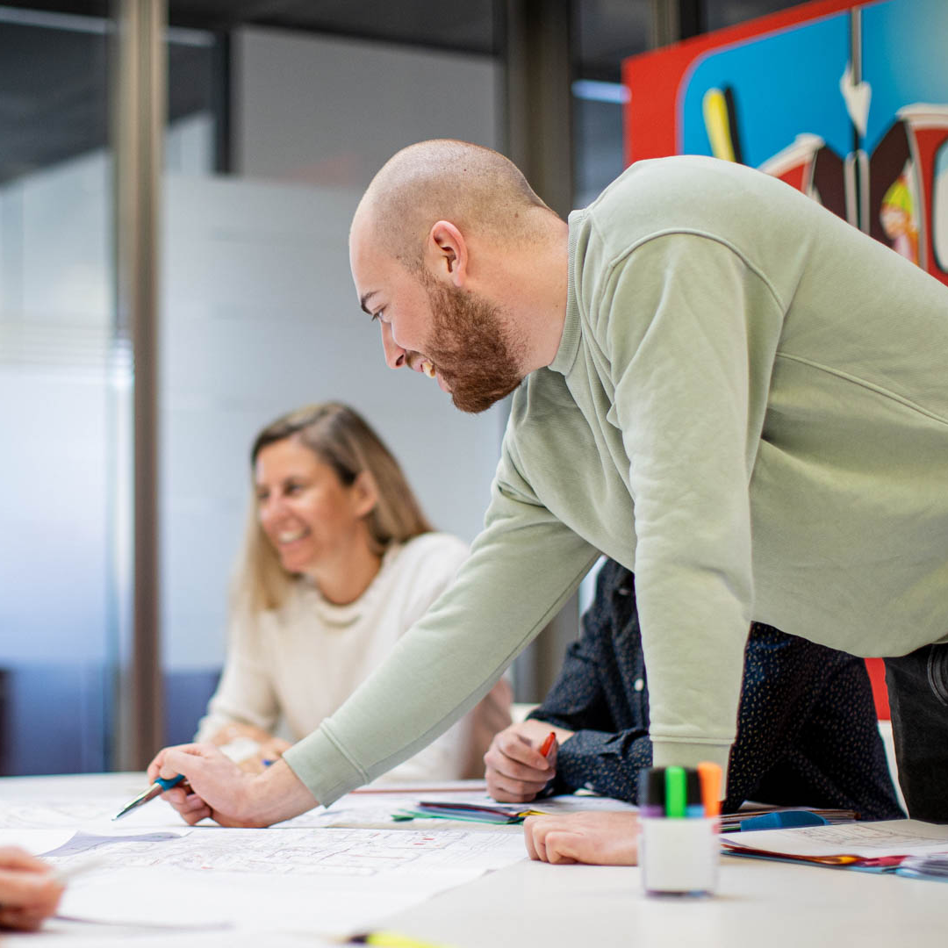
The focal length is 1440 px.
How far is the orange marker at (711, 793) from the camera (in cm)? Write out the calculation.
Edge pixels: (708, 761), (717, 817)
Actual size across the line of sight ≈ 4.8 cm
Apparent size = √((717 - 708)² + (817 - 761)²) = 57 px
Distance from the camera = focal length · actual size / apparent size = 1440 · 4.8 / 57 = 121.3 cm
